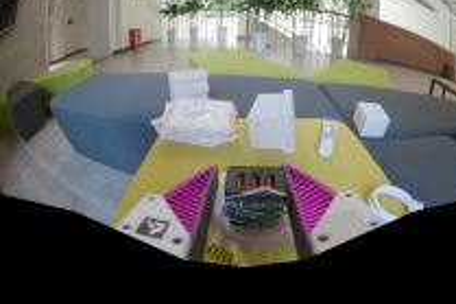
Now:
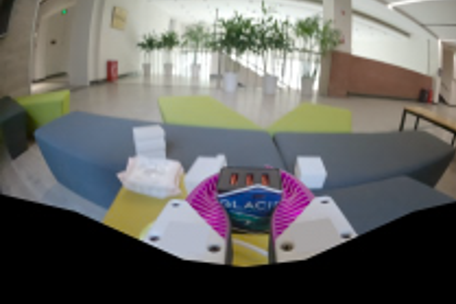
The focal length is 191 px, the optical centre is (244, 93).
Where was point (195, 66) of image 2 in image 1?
[221, 29]
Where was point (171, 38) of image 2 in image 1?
[195, 2]
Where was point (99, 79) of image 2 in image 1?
[122, 48]
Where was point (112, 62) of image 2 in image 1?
[135, 30]
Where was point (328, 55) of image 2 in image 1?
[356, 19]
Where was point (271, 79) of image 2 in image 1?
[301, 40]
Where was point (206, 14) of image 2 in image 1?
out of view
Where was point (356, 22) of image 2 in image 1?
out of view
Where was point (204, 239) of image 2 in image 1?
on the gripper
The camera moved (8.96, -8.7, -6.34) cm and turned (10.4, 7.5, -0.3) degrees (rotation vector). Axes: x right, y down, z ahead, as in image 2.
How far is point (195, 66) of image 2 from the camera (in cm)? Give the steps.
In image 1: (221, 29)
Lens distortion: small
With the camera's turn undone = (221, 29) rotated by (-10.4, -7.5, 0.3) degrees = (197, 65)
Disparity in x = 197 - 195 = 2 px, too small to triangulate
Depth ~ 547.2 cm
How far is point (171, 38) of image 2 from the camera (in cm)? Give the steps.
In image 1: (195, 2)
Lens distortion: too large to triangulate
Depth ~ 548.9 cm
